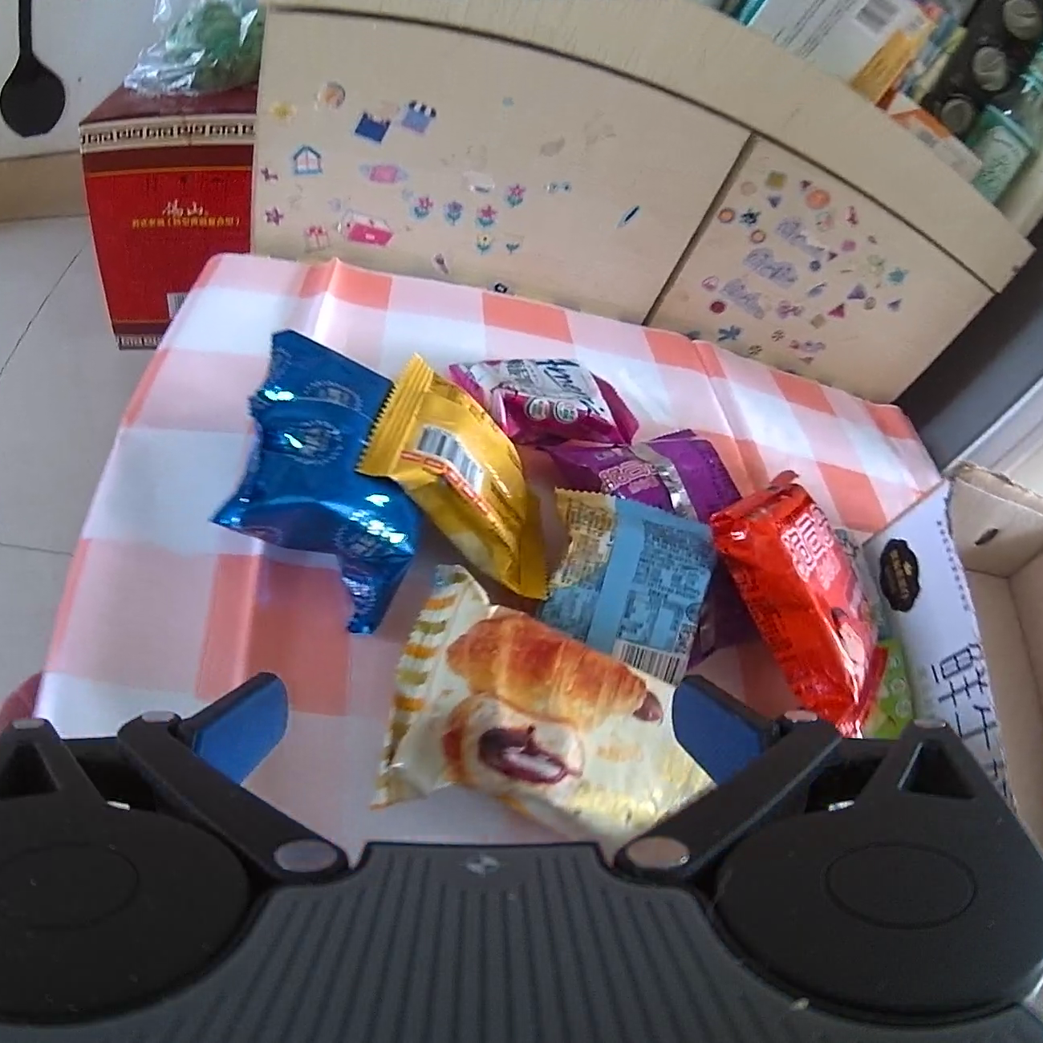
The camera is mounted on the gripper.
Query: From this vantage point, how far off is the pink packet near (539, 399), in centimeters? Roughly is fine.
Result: 24 centimeters
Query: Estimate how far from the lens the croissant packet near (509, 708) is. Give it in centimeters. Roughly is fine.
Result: 16 centimeters
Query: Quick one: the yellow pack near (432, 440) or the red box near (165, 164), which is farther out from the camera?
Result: The red box
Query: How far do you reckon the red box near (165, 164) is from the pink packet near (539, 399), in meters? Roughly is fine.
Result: 0.43 meters
